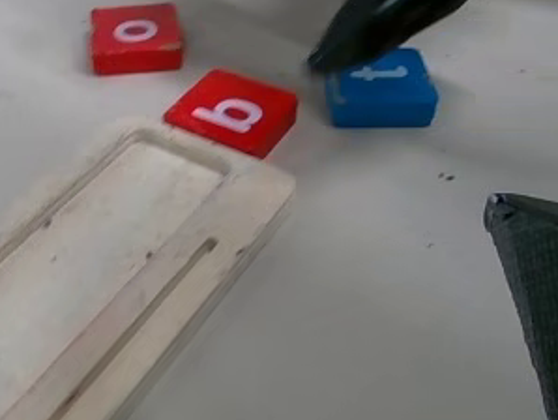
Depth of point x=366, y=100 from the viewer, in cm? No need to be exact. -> 22 cm
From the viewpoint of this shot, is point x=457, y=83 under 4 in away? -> no
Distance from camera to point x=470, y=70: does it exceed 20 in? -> no
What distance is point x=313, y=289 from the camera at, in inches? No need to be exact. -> 7 in
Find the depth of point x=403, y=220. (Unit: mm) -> 199 mm
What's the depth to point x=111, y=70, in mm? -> 240 mm
